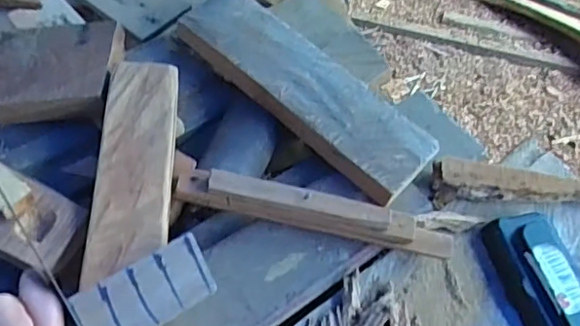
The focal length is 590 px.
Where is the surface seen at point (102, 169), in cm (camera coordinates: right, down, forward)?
(-12.6, 0.5, 39.2)

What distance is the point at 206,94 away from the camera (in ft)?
1.62

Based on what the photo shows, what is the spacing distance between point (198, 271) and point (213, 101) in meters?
0.18

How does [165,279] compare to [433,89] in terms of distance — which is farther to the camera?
[433,89]

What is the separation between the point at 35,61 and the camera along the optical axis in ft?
1.46

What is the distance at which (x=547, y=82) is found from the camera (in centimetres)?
141.6

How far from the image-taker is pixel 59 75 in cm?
43.6

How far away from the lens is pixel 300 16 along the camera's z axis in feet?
1.81

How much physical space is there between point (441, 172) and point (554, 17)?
114.2 centimetres

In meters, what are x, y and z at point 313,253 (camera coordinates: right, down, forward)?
(0.016, 0.063, 0.413)

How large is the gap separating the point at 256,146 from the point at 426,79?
3.396ft

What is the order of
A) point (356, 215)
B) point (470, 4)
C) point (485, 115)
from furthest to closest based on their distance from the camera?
1. point (470, 4)
2. point (485, 115)
3. point (356, 215)

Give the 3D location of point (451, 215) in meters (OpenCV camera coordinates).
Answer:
(0.118, 0.039, 0.436)

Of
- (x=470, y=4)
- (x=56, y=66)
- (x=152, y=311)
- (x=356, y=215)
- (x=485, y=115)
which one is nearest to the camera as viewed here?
(x=152, y=311)

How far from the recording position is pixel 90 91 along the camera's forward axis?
0.43 metres

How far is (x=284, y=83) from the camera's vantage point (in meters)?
0.46

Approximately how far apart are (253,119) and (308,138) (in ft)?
0.15

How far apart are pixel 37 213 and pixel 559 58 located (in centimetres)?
135.6

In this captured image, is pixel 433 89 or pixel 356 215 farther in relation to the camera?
pixel 433 89

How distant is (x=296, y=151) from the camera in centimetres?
48.6

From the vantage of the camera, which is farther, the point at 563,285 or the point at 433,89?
the point at 433,89

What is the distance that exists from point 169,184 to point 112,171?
0.126ft

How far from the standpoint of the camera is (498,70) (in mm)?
1429
